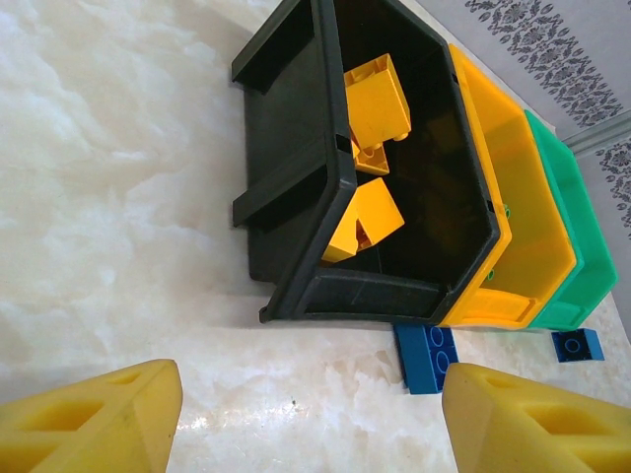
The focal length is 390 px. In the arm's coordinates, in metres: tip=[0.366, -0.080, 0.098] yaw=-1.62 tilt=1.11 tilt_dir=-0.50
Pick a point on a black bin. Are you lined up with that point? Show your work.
Black bin: pixel (406, 280)
Going straight down, the gripper lands at: (171, 402)
Offset right in the picture: about 0.092 m
Offset up in the picture: about 0.060 m
Picture right, in the arm's axes = (cos(yaw), sin(yaw)) = (cos(-1.62), sin(-1.62)) = (-0.049, -0.999)
Picture up, in the arm's axes = (-sin(yaw), cos(yaw)) = (0.999, -0.049)
Move = offset right * picture right + offset up * picture up = 0.092 * (-0.049, -0.999) + 0.060 * (0.999, -0.049) = (0.055, -0.095) m
New position = tip + move = (0.366, -0.080) + (0.055, -0.095) = (0.421, -0.175) m
Distance to move = sqrt(0.055^2 + (-0.095)^2) = 0.110 m
Lined up (within 0.02 m)? 0.110 >= 0.02, so no
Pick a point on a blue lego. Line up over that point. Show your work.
Blue lego: pixel (426, 347)
Going straight down, the gripper lands at: (171, 402)
Offset right in the picture: about 0.137 m
Offset up in the picture: about 0.036 m
Picture right, in the arm's axes = (cos(yaw), sin(yaw)) = (cos(-1.62), sin(-1.62)) = (-0.049, -0.999)
Picture up, in the arm's axes = (-sin(yaw), cos(yaw)) = (0.999, -0.049)
Move = offset right * picture right + offset up * picture up = 0.137 * (-0.049, -0.999) + 0.036 * (0.999, -0.049) = (0.029, -0.139) m
New position = tip + move = (0.366, -0.080) + (0.029, -0.139) = (0.395, -0.219) m
Distance to move = sqrt(0.029^2 + (-0.139)^2) = 0.142 m
Lined up before the move (within 0.02 m)? 0.142 >= 0.02, so no
